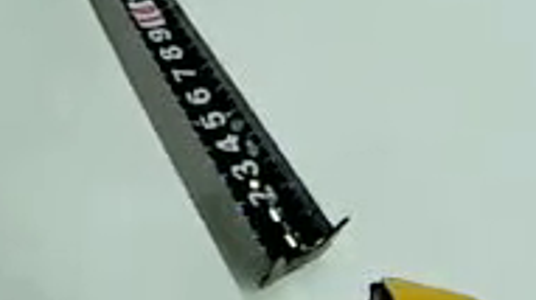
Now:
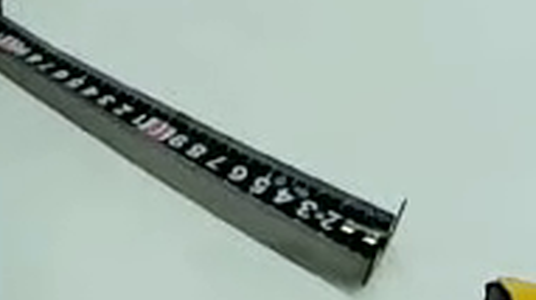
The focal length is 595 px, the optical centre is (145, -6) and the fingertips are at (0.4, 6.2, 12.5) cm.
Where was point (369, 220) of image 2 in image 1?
[302, 218]
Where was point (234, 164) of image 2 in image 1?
[201, 84]
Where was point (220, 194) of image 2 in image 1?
[167, 110]
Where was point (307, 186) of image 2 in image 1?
[260, 145]
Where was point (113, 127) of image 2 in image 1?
out of view
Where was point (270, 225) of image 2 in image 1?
[197, 167]
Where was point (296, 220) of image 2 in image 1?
[223, 175]
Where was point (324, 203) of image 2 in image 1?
[266, 172]
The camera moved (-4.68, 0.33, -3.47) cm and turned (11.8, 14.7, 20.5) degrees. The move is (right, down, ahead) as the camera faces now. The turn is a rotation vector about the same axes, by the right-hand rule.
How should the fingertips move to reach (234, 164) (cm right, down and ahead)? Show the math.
In image 1: (201, 84)
Lens distortion: small
With the camera's turn undone = (201, 84) rotated by (-11.8, -14.7, -20.5) degrees = (102, 214)
Parallax in x = 102 - 234 = -132 px
Pixels from centre = 102 - 145 = -43 px
Depth = (focal length * move right - pixels from centre * move ahead) / parallax = (595 * (-4.68) - (-43) * (-3.47)) / (-132) = (-2784.6 - 149.21) / (-132) = -2933.81 / (-132) = 22.2 cm
Right of the camera ~ 3.4 cm
Down from the camera ~ 6.6 cm
From the fingertips = (right, down, depth) - fingertips = (3.4, 6.6, 22.2) - (0.4, 6.2, 12.5) = (3.0, 0.4, 9.7) cm
Between the fingers? no
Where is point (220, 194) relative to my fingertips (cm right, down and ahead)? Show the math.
In image 1: (167, 110)
Lens distortion: small
With the camera's turn undone = (167, 110) rotated by (-11.8, -14.7, -20.5) degrees = (78, 257)
Parallax in x = 78 - 220 = -142 px
Pixels from centre = 78 - 145 = -67 px
Depth = (focal length * move right - pixels from centre * move ahead) / parallax = (595 * (-4.68) - (-67) * (-3.47)) / (-142) = (-2784.6 - 232.49) / (-142) = -3017.09 / (-142) = 21.2 cm
Right of the camera ~ 2.8 cm
Down from the camera ~ 7.5 cm
From the fingertips = (right, down, depth) - fingertips = (2.8, 7.5, 21.2) - (0.4, 6.2, 12.5) = (2.4, 1.3, 8.7) cm
Between the fingers? no
